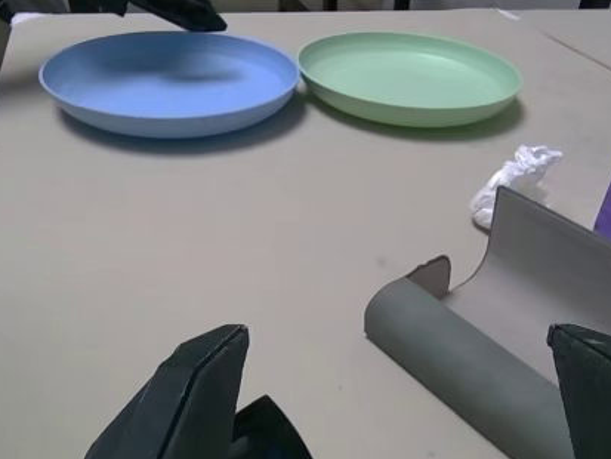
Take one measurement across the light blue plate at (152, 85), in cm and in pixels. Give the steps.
Actual size: about 18.5 cm
Endpoints: (43, 85), (296, 85)
Apparent size = 296 - 43 = 253 px
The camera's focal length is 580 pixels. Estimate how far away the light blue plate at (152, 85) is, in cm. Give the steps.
Depth = focal length * actual size / apparent size = 580 * 18.5 / 253 = 42.4 cm
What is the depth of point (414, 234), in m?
0.33
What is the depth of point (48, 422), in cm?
21.2
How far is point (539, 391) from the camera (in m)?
0.21
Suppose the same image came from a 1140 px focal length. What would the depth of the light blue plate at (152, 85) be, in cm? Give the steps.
Depth = focal length * actual size / apparent size = 1140 * 18.5 / 253 = 83.4 cm
